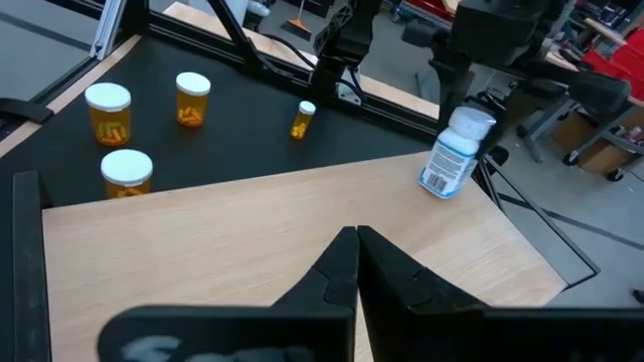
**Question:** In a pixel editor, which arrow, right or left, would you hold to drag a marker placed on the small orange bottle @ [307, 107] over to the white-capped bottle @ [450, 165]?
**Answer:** Right.

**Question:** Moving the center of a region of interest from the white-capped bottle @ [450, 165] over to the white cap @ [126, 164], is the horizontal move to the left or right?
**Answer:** Left.

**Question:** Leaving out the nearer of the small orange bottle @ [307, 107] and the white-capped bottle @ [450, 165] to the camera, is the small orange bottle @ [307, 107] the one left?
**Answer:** Yes.

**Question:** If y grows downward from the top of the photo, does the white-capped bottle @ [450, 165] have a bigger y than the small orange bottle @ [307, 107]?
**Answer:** Yes.

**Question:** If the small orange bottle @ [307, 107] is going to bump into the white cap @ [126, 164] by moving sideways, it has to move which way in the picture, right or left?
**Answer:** Left.

